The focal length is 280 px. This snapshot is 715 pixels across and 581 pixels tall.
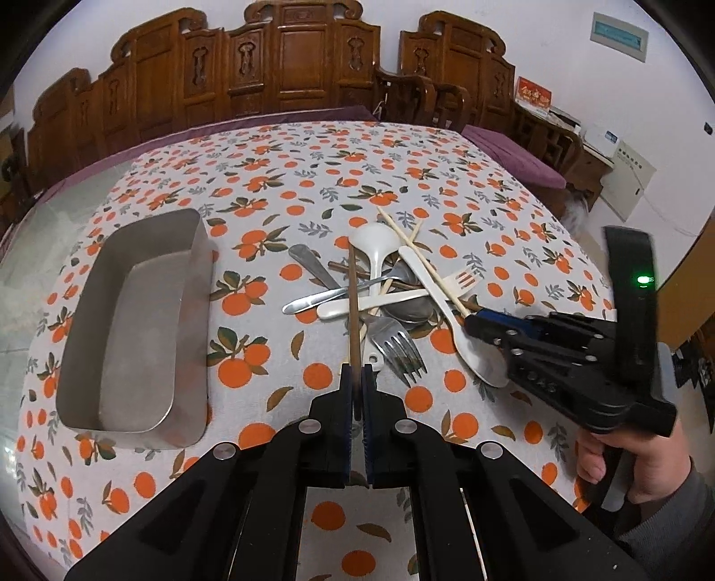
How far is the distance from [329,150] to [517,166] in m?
0.767

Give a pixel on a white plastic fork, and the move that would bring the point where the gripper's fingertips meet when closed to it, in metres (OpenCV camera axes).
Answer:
(462,280), offset (0.108, -0.058, 0.136)

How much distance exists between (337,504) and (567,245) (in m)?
0.478

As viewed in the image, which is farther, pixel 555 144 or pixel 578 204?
pixel 578 204

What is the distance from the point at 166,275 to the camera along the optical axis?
0.766 feet

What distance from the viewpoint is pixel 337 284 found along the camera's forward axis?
0.804 feet

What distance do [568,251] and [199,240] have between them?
1.629ft

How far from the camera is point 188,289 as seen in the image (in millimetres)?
173

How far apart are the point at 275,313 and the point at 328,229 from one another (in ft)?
0.395

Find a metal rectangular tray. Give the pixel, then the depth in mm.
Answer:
(134, 322), 198 mm

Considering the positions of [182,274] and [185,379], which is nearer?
[185,379]

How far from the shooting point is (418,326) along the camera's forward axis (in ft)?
0.755

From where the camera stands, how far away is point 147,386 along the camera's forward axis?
16.7cm

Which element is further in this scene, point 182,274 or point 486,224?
point 486,224

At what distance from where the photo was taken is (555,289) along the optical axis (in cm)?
28.0

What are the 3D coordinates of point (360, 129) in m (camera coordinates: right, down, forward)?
(0.008, -0.391, 0.528)

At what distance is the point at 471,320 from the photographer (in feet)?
0.686

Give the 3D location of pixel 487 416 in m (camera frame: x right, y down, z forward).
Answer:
(0.102, 0.088, 0.184)

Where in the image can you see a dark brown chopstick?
[353,303]

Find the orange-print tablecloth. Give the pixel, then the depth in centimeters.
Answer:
(491, 214), 35.9 centimeters

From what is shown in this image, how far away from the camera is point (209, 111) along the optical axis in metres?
0.864
